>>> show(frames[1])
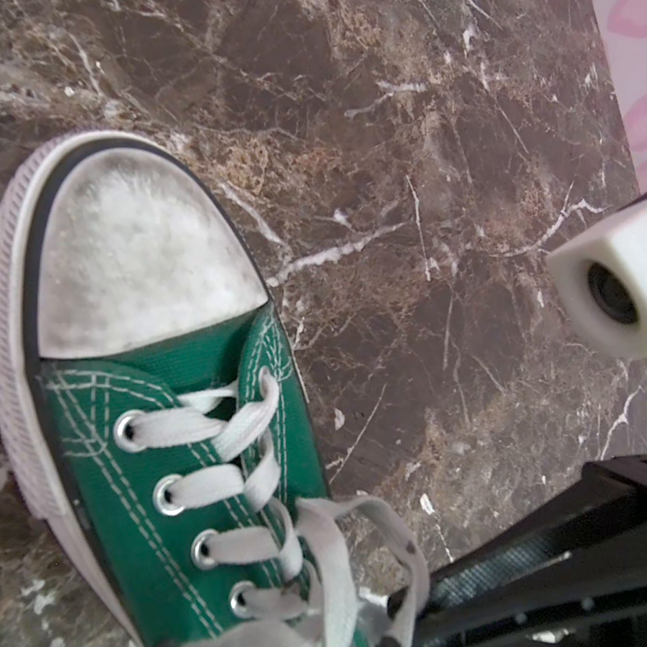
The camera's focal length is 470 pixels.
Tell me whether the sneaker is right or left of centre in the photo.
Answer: left
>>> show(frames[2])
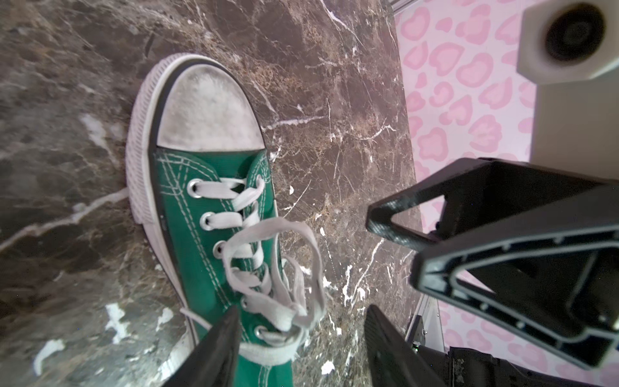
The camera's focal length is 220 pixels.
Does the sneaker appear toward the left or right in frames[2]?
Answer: left
